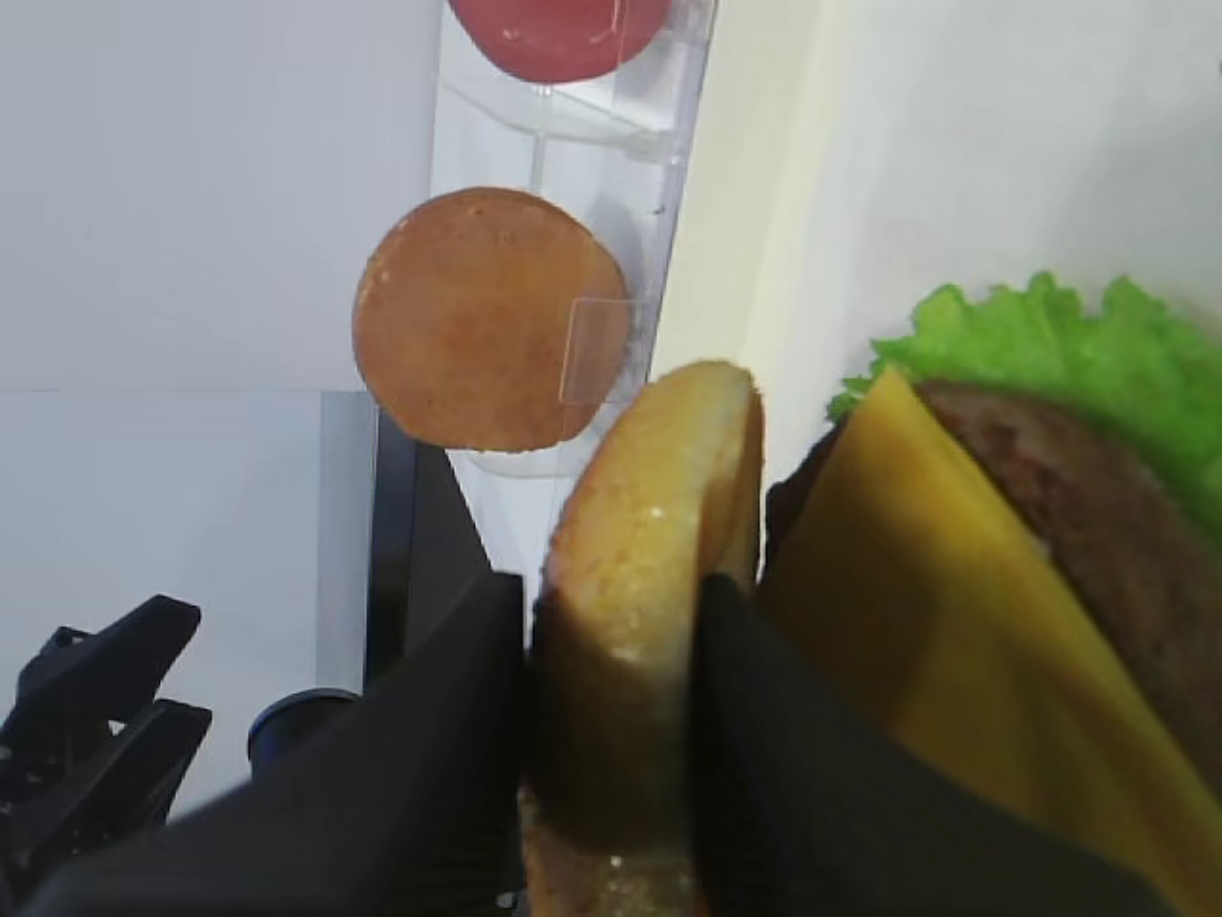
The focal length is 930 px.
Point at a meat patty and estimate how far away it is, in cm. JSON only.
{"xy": [1142, 572], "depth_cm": 10.7}
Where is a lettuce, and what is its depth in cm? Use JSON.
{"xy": [1131, 363], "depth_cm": 12.6}
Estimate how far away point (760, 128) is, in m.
0.241
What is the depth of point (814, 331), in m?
0.235
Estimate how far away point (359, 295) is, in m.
0.308
